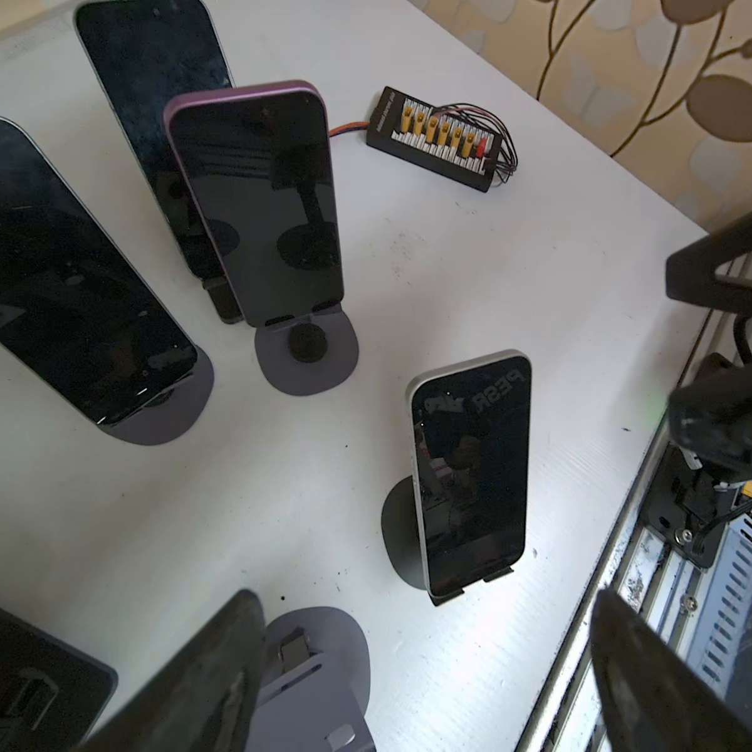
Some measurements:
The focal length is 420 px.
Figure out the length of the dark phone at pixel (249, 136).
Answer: close to 0.140m
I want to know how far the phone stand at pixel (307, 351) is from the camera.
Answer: Around 0.352m.
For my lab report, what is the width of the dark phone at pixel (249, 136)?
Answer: About 0.070m, judging by the image.
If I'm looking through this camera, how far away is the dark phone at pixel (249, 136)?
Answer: The dark phone at pixel (249, 136) sits about 0.196m away.
